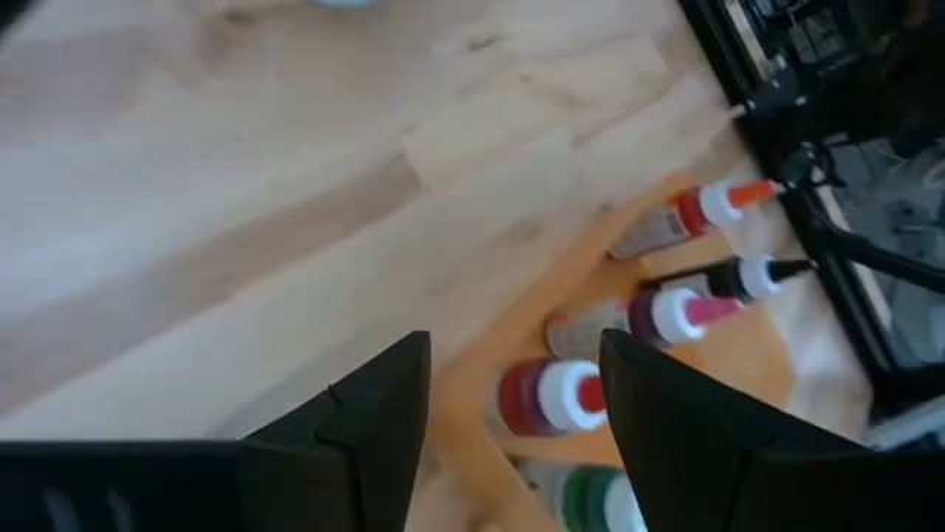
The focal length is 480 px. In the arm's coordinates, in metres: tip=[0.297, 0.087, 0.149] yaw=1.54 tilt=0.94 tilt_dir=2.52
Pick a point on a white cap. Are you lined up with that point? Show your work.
White cap: at (566, 371)
Going straight down, the gripper lands at: (302, 411)
Error right in the picture: about 0.073 m
Error up in the picture: about 0.011 m
Picture right, in the arm's axes = (cos(yaw), sin(yaw)) = (cos(1.54), sin(1.54)) = (0.031, 1.000)
Picture up, in the arm's axes = (-sin(yaw), cos(yaw)) = (-1.000, 0.031)
Move = error right * picture right + error up * picture up = 0.073 * (0.031, 1.000) + 0.011 * (-1.000, 0.031) = (-0.009, 0.073) m
New position = tip + move = (0.297, 0.087) + (-0.009, 0.073) = (0.288, 0.160) m
Distance to move = sqrt((-0.009)^2 + 0.073^2) = 0.074 m
Lined up (within 0.02 m)? 0.074 >= 0.02, so no
